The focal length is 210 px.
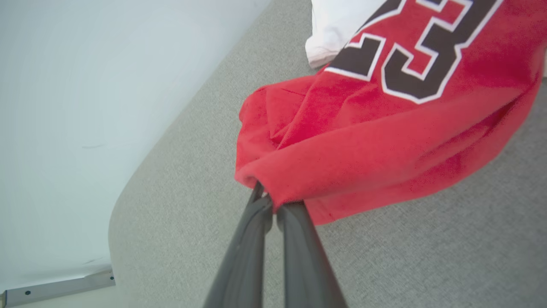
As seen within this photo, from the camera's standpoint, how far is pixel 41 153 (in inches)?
14.90

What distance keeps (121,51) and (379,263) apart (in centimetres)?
46.3

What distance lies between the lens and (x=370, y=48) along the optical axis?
5.28 inches

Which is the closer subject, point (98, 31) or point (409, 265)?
point (409, 265)

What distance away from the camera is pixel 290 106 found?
184mm

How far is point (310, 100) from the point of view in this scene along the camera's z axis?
0.153 m

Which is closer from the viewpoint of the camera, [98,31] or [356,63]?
[356,63]

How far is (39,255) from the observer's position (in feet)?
1.684

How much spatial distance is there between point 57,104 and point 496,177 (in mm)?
569

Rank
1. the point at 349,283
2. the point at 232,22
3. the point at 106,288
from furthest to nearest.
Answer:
the point at 106,288, the point at 232,22, the point at 349,283

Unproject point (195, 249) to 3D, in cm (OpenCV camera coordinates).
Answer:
(-8.3, 11.2, 23.1)

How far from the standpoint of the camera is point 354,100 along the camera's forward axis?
143 millimetres

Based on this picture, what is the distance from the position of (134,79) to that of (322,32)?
36.0 centimetres

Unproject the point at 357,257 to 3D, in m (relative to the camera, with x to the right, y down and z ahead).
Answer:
(0.065, 0.083, 0.156)

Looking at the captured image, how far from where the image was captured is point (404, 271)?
0.467 ft

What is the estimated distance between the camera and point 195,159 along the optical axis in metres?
0.269

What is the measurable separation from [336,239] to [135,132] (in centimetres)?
46.7

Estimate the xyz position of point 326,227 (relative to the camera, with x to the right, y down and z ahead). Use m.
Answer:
(0.045, 0.065, 0.170)

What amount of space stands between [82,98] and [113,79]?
6.2 centimetres

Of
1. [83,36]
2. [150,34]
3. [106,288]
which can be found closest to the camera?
[83,36]

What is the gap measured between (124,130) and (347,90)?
469 millimetres

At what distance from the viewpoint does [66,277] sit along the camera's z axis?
24.32 inches

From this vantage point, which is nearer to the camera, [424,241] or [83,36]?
[424,241]
